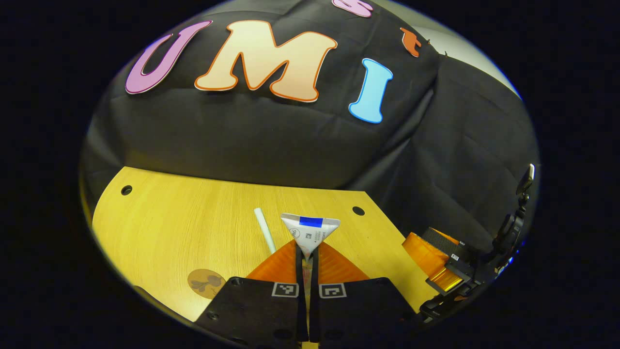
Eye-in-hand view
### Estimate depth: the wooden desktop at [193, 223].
30.9 centimetres, roughly.

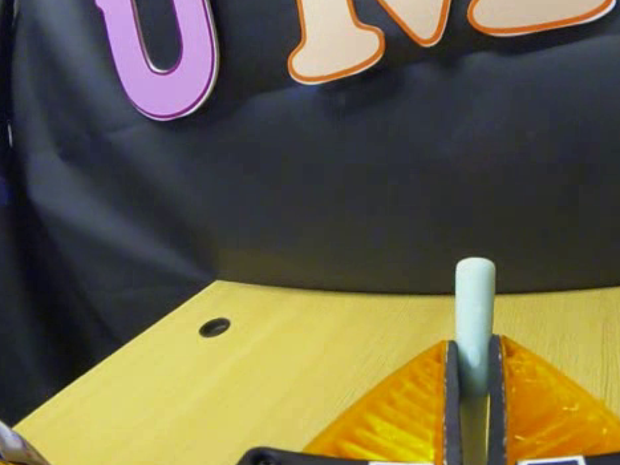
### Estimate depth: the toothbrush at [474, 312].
13.6 centimetres, roughly.

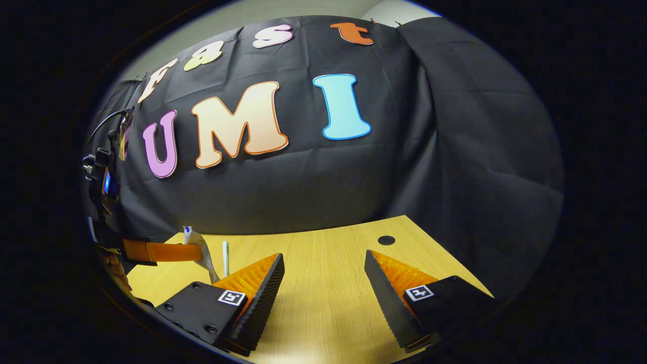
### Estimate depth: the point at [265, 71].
46.2 centimetres, roughly.

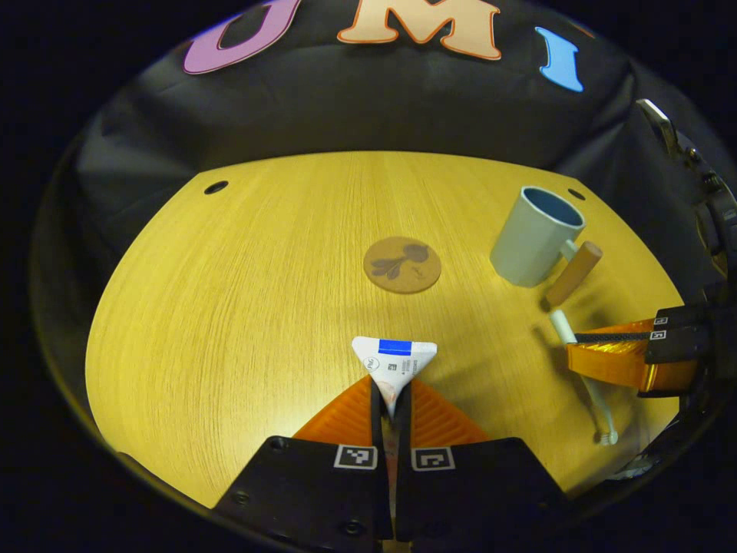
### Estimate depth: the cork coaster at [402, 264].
27.0 centimetres, roughly.

